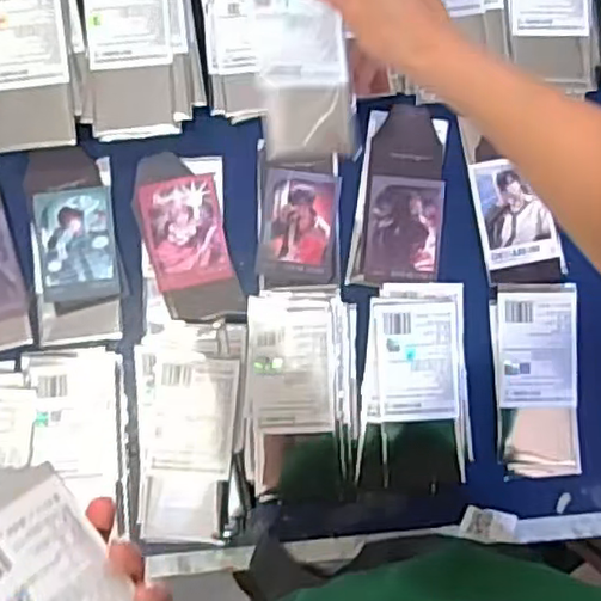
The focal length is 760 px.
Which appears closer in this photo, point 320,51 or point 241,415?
point 320,51

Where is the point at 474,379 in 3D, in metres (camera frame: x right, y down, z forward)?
(0.156, 0.070, 0.676)

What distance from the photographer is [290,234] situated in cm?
68.2

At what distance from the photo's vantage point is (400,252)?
0.67 meters

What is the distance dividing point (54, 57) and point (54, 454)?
337 mm

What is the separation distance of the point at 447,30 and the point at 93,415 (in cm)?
45.5

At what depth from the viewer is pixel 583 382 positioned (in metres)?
0.67

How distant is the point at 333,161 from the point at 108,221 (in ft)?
0.68

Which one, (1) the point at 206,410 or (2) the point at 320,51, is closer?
(2) the point at 320,51

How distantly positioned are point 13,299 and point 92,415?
0.402ft

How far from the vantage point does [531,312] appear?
0.67 metres

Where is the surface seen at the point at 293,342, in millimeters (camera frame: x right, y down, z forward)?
(-5, 35, 675)

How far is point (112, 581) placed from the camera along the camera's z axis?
16.28 inches

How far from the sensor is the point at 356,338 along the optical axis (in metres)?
0.68

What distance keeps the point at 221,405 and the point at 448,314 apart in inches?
8.27

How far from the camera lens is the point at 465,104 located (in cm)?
44.1

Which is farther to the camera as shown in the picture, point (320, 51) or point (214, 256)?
point (214, 256)

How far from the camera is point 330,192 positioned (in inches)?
26.71

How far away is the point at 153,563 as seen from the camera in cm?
70.0

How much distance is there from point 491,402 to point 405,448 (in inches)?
3.40

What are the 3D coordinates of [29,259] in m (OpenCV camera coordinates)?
(-0.234, -0.038, 0.703)
